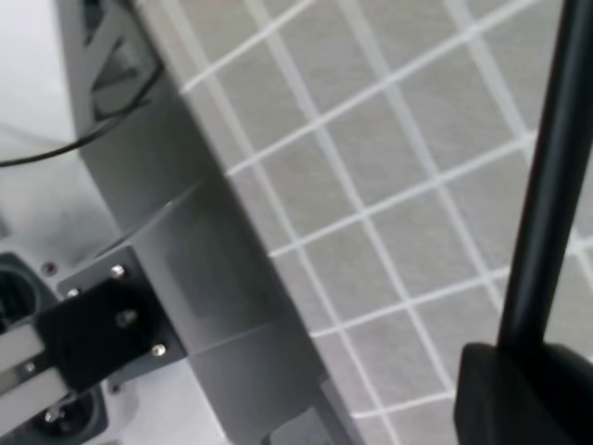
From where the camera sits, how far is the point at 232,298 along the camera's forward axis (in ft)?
1.402

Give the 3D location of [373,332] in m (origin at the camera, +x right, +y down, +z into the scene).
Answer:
(0.044, 0.048, 0.289)

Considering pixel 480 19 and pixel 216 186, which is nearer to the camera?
pixel 480 19

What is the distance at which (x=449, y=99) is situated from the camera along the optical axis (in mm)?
256

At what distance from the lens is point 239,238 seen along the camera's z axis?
0.509 meters

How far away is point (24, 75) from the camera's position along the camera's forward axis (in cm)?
38.3

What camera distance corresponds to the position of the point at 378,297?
280 millimetres

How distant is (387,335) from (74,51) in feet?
0.867

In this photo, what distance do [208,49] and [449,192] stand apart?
13.2 centimetres

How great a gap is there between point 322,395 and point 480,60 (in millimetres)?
378

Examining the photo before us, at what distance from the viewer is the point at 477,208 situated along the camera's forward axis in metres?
0.266

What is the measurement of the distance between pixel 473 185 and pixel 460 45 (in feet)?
0.206

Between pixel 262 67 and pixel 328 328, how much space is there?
0.133 meters

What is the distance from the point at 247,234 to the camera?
53.6 cm

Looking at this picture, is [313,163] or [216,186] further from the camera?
[216,186]

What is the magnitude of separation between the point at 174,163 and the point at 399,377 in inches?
11.10

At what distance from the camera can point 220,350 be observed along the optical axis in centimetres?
47.2

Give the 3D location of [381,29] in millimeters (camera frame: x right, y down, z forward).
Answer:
(39, -88, 238)

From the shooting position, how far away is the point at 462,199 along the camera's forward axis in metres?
0.266

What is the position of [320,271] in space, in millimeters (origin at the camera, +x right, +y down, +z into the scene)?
(16, 16, 281)

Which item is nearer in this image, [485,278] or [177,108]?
[485,278]
